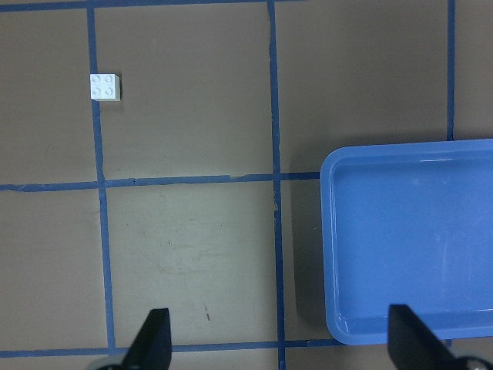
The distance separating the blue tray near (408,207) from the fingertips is 39.9 cm.
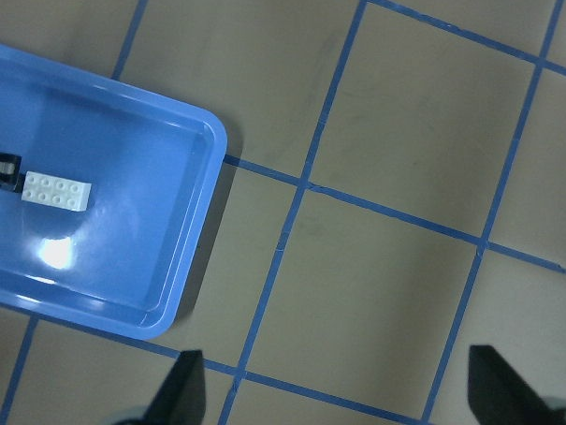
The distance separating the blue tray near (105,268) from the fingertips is 42.4 cm.
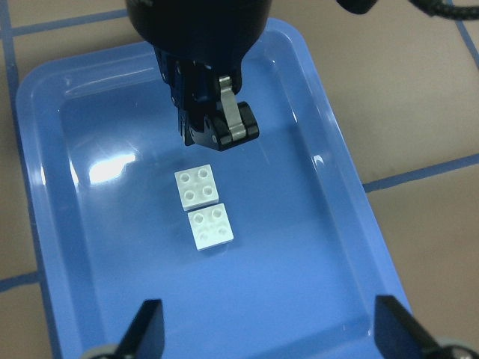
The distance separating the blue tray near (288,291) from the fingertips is 15.3 cm.
